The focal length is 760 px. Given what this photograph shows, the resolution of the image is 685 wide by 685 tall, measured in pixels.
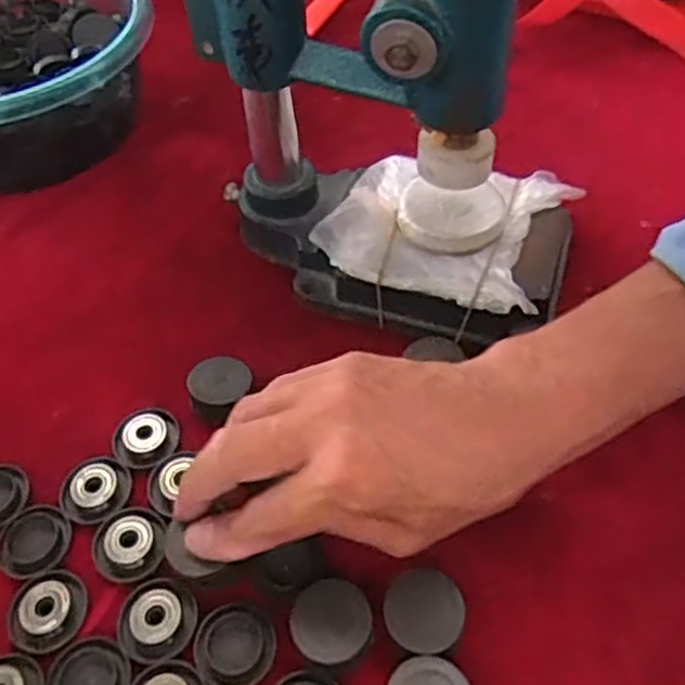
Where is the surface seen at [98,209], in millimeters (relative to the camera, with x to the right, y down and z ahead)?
(-162, -89, 493)

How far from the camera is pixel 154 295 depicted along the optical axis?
45.4 centimetres

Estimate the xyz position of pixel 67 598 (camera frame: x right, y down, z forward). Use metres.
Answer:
(-0.119, 0.109, 0.344)

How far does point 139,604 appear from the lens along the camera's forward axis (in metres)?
0.340

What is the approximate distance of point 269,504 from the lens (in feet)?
1.022

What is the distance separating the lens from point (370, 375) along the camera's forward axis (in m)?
0.322

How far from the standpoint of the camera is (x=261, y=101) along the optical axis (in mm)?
403

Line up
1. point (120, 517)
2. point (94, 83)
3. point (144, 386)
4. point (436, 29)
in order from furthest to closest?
point (94, 83), point (144, 386), point (120, 517), point (436, 29)

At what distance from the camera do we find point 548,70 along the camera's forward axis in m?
0.584

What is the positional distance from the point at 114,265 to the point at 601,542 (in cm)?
31.1

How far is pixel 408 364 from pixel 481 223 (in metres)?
0.120

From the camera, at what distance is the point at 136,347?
16.96 inches

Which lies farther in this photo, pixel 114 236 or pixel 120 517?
pixel 114 236

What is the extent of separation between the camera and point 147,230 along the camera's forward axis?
0.487 metres

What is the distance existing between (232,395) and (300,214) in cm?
12.5

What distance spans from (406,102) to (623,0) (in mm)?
304

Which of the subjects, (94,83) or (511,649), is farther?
(94,83)

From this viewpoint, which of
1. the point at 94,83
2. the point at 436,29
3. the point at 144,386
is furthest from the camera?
the point at 94,83

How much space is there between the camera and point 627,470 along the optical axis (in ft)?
1.226

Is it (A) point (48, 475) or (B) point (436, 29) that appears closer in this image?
(B) point (436, 29)

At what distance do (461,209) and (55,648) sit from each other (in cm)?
28.6

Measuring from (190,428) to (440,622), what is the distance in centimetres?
15.2

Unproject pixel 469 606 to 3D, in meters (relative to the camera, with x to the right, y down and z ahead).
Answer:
(0.052, 0.107, 0.335)
